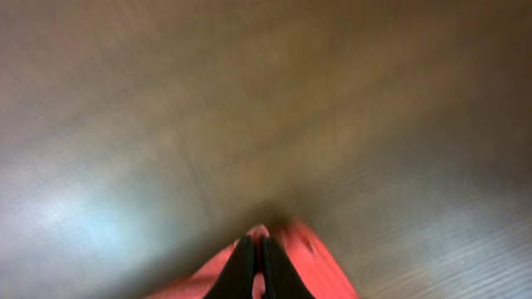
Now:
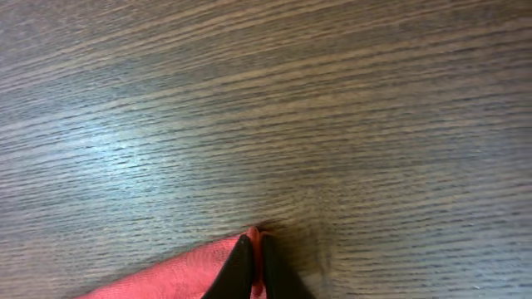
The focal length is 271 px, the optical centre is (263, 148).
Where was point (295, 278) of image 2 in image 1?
on the gripper
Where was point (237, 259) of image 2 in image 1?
on the gripper
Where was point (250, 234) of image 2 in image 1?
on the gripper
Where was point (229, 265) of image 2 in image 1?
on the gripper
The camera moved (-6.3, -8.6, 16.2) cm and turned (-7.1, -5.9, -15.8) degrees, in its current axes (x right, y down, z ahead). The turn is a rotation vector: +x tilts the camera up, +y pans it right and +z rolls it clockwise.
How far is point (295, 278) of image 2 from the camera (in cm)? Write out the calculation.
Match in image 1: it moves with the camera, so can't triangulate
Estimated depth ≈ 6.3 cm
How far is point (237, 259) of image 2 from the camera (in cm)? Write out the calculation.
Match in image 1: it moves with the camera, so can't triangulate
Estimated depth ≈ 7.2 cm
